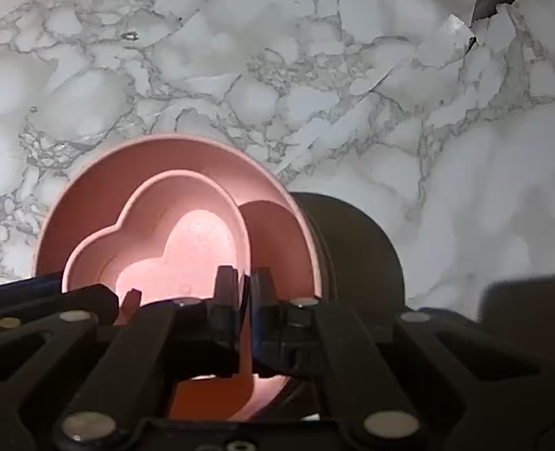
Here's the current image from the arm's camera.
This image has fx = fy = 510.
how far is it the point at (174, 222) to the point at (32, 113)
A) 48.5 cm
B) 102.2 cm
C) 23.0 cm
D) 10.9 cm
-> C) 23.0 cm
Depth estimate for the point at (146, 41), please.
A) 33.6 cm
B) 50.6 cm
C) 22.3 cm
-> A) 33.6 cm
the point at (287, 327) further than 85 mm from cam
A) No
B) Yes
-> B) Yes
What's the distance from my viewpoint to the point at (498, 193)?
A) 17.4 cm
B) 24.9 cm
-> B) 24.9 cm
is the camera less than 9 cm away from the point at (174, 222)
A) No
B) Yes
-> A) No
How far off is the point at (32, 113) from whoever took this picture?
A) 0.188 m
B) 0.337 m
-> B) 0.337 m
